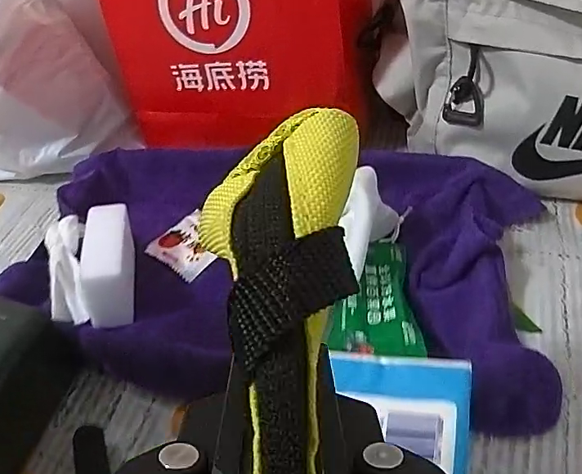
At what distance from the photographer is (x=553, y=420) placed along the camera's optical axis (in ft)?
0.809

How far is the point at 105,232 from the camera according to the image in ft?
1.121

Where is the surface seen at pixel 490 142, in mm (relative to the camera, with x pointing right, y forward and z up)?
(158, 372, 74)

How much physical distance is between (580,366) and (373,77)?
0.289m

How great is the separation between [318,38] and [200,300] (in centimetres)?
22.2

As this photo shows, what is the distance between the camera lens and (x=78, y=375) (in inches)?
12.35

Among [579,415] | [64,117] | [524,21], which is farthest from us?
[64,117]

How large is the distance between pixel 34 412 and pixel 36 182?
320 millimetres

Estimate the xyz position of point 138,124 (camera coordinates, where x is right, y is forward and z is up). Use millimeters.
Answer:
(-167, 525, 122)

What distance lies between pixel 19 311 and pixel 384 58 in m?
0.353

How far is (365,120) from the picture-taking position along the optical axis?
0.461 metres

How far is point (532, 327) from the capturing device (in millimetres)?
302

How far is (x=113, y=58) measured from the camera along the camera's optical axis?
501mm

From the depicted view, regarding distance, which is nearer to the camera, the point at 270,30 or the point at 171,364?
the point at 171,364

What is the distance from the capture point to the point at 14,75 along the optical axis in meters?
0.406

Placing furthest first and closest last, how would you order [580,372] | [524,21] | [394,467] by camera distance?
[524,21]
[580,372]
[394,467]

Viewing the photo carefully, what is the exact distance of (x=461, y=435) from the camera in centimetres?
19.7

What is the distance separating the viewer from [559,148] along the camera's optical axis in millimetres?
347

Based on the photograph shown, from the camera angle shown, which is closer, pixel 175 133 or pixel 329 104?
pixel 329 104

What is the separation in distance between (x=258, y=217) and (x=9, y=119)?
444mm

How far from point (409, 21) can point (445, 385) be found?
0.282m

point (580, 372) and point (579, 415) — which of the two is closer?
point (579, 415)

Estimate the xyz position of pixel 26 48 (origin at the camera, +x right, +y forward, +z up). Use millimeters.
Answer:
(-252, 409, 179)
